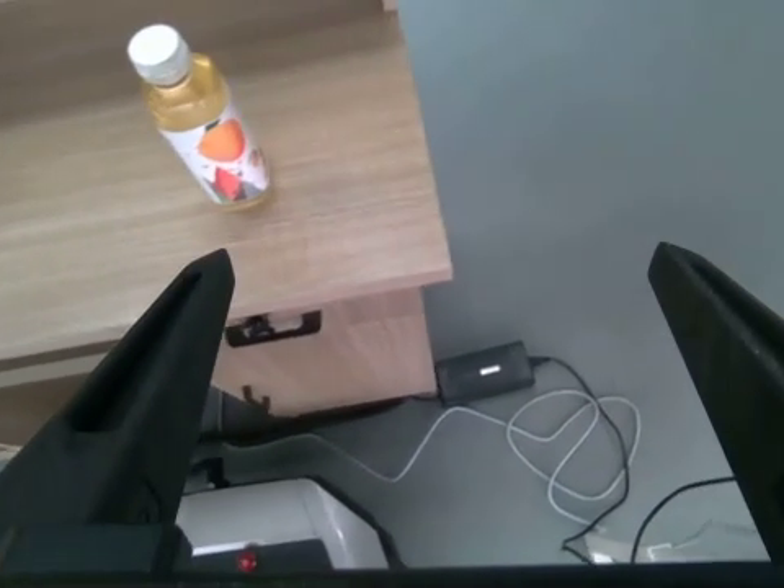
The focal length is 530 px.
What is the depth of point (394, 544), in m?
1.090
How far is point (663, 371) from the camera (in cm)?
120.6
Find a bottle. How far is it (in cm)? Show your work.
Pixel: (204, 129)
Edge pixels: (164, 135), (232, 100)
Size in pixels = sqrt((232 - 164)^2 + (135 - 100)^2) = 76 px
Real size: about 6.2 cm
Distance = focal length * real size / size in pixels = 530 * 6.2 / 76 = 43.2 cm
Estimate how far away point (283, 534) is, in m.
0.898
